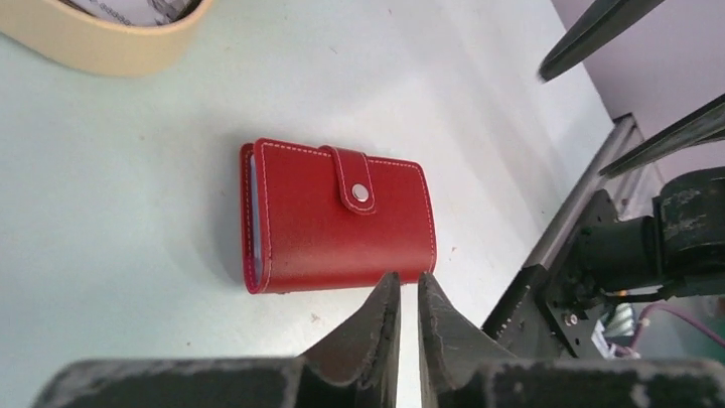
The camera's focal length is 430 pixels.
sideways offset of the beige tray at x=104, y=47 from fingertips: left: 11 centimetres
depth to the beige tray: 16 centimetres
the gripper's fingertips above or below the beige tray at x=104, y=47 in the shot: below
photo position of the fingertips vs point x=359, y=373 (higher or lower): higher
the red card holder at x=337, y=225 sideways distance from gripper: left: 4 centimetres
